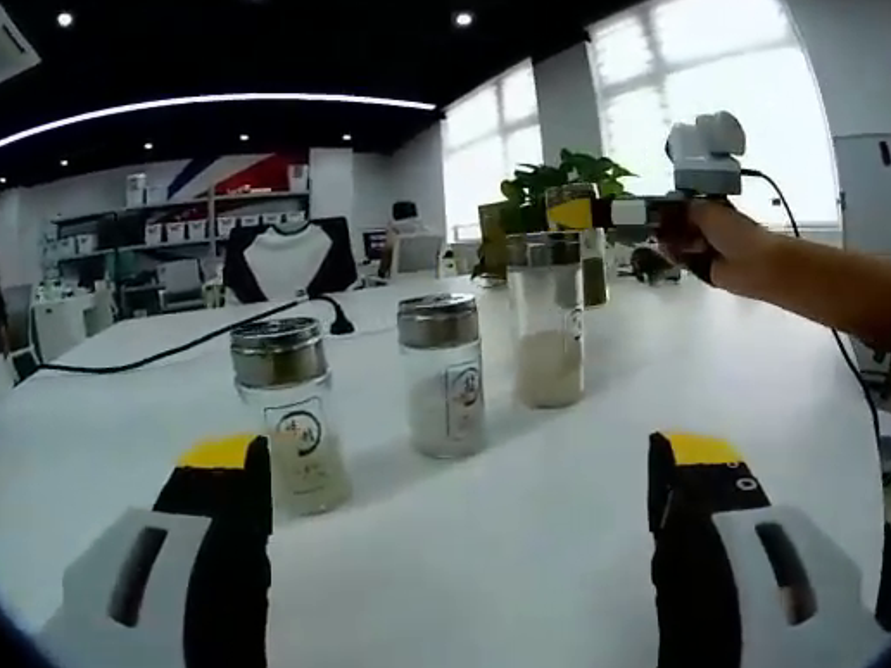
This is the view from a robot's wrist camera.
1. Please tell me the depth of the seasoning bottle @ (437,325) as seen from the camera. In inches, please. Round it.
7 inches
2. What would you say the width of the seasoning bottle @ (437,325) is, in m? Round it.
0.04 meters
